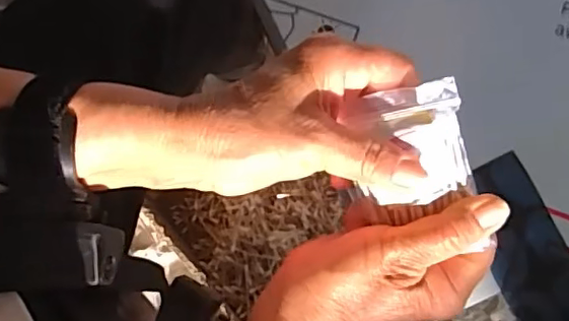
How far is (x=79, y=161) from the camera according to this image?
27.0cm

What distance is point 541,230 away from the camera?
429 millimetres

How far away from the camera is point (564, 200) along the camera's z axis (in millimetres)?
431

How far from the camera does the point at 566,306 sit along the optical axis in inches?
16.17

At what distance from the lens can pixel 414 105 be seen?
27.2 cm

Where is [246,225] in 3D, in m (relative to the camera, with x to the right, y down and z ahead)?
(-0.051, 0.091, 0.820)

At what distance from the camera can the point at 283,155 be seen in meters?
0.256

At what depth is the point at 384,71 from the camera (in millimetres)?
278

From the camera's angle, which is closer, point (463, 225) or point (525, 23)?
point (463, 225)

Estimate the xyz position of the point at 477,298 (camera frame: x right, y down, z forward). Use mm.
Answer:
(141, 101, 418)

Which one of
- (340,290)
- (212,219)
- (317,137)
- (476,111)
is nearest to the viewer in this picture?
(317,137)

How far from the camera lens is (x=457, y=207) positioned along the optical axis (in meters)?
0.277

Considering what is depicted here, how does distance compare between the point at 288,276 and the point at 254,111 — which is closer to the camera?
the point at 254,111

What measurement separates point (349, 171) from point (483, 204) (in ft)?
0.225

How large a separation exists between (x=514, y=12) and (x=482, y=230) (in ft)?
0.862

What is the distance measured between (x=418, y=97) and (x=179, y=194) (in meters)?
0.657

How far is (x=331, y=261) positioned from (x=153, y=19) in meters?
0.255

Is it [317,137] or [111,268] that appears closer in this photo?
[317,137]

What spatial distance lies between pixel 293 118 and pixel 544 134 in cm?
27.3

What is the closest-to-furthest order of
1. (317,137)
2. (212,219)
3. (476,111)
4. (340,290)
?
1. (317,137)
2. (340,290)
3. (476,111)
4. (212,219)

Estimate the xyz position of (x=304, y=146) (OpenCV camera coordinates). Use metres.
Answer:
(0.009, -0.006, 0.253)

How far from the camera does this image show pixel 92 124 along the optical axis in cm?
26.2

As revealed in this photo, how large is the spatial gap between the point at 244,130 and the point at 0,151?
0.351ft
